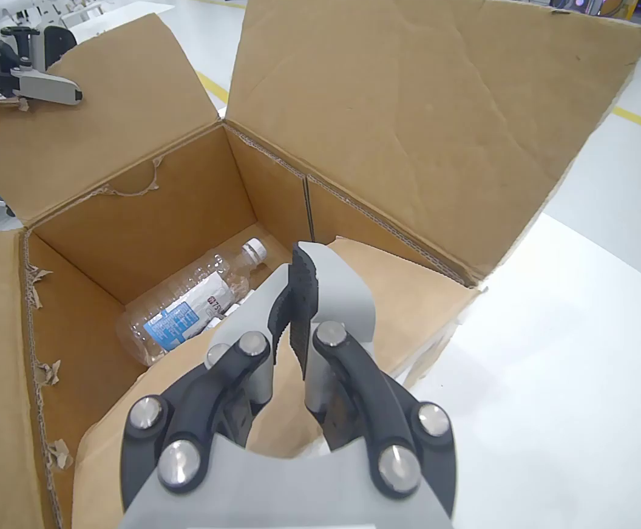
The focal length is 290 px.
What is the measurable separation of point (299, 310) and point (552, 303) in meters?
0.326

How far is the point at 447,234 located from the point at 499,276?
218 millimetres

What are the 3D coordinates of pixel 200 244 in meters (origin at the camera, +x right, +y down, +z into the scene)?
(-0.164, -0.027, 0.384)

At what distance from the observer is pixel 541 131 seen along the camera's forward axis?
12.9 cm

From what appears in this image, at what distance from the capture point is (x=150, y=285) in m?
0.369

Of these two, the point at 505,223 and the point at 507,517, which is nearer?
the point at 505,223

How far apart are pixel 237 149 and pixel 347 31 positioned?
17.5cm

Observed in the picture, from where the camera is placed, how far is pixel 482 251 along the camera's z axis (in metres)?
0.154

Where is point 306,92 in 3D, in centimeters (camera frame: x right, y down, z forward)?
(-1.1, -13.5, 22.6)

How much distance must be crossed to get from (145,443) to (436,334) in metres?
0.133

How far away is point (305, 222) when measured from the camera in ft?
0.957

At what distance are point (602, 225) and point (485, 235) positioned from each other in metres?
1.391

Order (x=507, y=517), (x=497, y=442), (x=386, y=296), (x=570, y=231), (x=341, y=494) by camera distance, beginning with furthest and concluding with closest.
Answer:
(x=570, y=231), (x=497, y=442), (x=507, y=517), (x=386, y=296), (x=341, y=494)

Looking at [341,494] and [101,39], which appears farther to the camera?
[101,39]

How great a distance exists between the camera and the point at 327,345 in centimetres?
8.1

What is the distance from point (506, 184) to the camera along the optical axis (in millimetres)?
142

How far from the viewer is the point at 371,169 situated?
0.196 metres

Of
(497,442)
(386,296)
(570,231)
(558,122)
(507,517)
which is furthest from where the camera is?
(570,231)

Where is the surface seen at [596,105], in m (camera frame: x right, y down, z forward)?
(0.111, -0.064, 0.114)

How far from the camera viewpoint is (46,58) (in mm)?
278

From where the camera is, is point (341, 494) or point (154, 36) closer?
point (341, 494)

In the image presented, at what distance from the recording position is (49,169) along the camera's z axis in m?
0.253

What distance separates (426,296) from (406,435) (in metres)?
0.111
